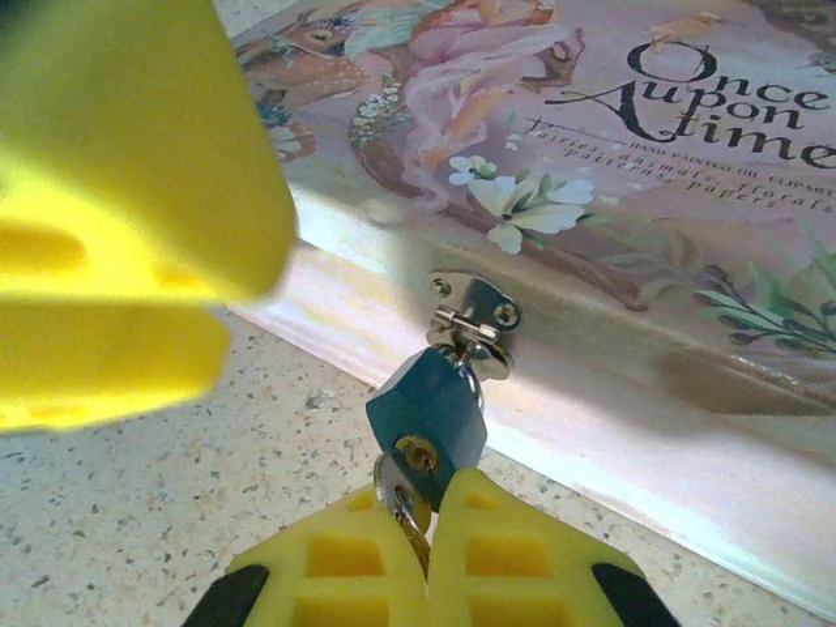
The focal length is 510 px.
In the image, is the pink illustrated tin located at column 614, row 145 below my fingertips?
no
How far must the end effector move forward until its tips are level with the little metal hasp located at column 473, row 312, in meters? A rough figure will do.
about 0.03 meters
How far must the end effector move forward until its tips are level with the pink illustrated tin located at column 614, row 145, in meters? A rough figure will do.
about 0.07 meters
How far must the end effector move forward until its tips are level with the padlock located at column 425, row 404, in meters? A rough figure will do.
about 0.01 meters
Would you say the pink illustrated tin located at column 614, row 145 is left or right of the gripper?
right
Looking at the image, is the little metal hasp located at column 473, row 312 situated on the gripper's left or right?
right
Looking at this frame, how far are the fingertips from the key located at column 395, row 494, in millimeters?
about 12 millimeters
